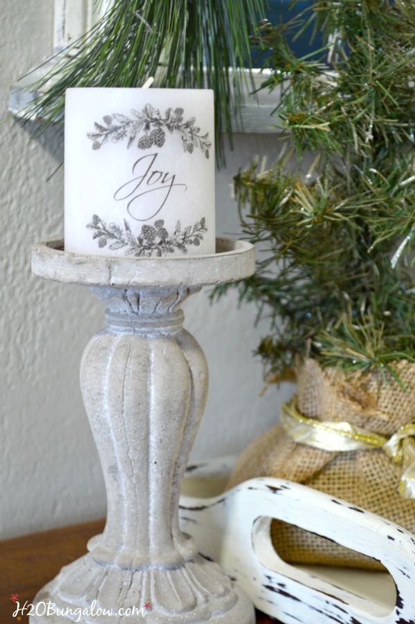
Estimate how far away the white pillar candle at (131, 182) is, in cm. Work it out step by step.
Edges: (139, 88), (139, 257)
Actual span ≈ 8.2 cm
Span in pixels = 257 − 88 = 169 px
Focal length ≈ 1420 px
Depth = focal length × actual span ÷ span in pixels = 1420 × 8.2 ÷ 169 = 68.9 cm
